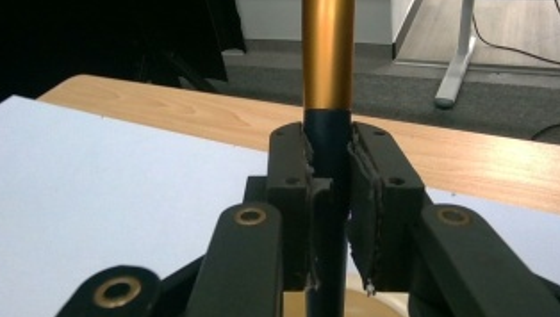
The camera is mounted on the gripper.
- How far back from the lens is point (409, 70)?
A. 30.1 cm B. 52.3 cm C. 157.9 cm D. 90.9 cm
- C.
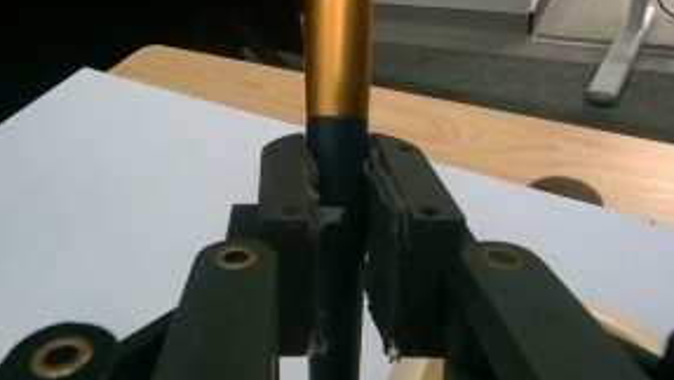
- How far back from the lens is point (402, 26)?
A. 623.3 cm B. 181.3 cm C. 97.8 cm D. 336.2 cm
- B.
